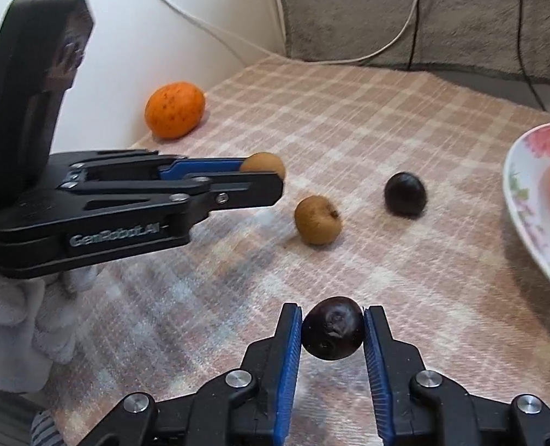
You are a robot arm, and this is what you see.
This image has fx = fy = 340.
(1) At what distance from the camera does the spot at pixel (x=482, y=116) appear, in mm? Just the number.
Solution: 246
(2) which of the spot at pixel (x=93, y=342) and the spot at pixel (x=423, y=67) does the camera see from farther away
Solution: spot at pixel (x=423, y=67)
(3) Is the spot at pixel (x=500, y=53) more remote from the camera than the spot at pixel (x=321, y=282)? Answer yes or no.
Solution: Yes
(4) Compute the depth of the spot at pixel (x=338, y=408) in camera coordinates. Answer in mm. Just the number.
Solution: 129
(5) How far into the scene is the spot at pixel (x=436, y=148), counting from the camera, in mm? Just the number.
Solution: 232
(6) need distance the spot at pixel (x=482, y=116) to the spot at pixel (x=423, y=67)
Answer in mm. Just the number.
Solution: 126
